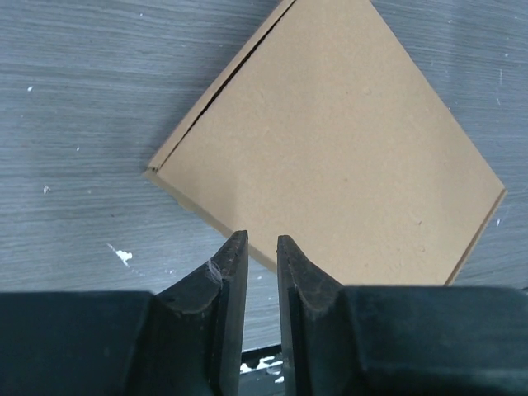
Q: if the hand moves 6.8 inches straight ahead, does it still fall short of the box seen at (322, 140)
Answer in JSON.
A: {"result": false}
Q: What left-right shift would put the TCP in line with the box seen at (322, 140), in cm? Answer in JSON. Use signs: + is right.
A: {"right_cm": 4.1}
